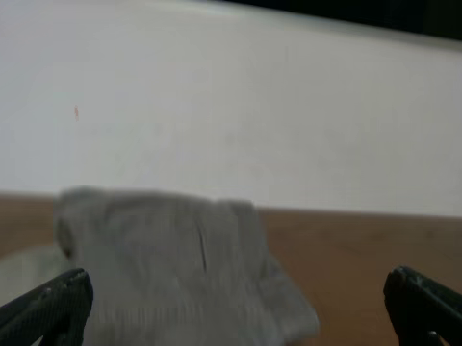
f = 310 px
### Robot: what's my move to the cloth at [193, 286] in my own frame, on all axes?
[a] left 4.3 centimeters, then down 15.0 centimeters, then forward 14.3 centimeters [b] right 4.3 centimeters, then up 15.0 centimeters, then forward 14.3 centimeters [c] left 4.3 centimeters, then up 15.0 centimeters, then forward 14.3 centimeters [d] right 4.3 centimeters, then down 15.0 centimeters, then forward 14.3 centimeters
a

